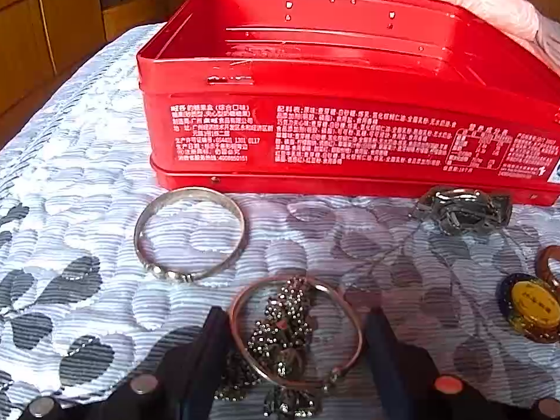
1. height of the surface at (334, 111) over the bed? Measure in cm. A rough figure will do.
roughly 5 centimetres
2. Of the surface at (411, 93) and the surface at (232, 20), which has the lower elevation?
the surface at (232, 20)
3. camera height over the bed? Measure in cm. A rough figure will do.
roughly 12 centimetres
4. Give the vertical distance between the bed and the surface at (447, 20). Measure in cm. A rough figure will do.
roughly 5 centimetres
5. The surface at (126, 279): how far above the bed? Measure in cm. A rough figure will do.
roughly 0 centimetres
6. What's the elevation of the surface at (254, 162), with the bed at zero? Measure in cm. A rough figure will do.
roughly 2 centimetres
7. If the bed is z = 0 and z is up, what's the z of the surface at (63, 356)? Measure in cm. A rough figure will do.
roughly 0 centimetres
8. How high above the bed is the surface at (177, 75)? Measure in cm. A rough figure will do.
roughly 6 centimetres
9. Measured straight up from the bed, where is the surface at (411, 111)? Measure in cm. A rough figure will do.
roughly 5 centimetres
